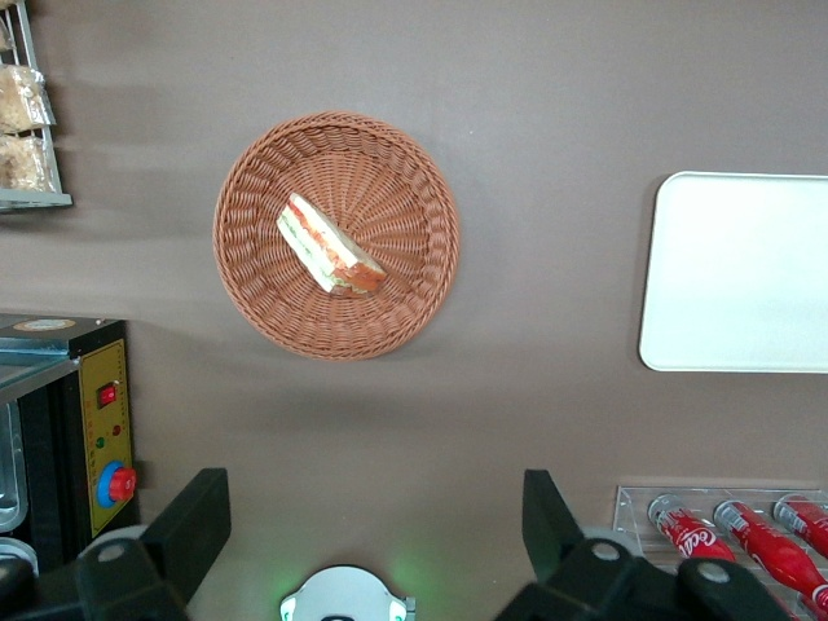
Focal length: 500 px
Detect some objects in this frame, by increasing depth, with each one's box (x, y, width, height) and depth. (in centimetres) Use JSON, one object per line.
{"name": "wrapped sandwich", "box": [277, 193, 110, 105], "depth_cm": 53.8}
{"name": "black yellow toaster machine", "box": [0, 314, 138, 258], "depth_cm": 56.1}
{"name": "red soda can", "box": [713, 501, 115, 111], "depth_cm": 59.8}
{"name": "round wicker basket", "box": [213, 111, 246, 250], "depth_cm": 62.1}
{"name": "red soda can", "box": [648, 494, 87, 67], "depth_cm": 65.3}
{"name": "white tray", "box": [640, 172, 188, 201], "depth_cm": 66.8}
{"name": "clear plastic organizer", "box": [613, 486, 215, 134], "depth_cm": 73.6}

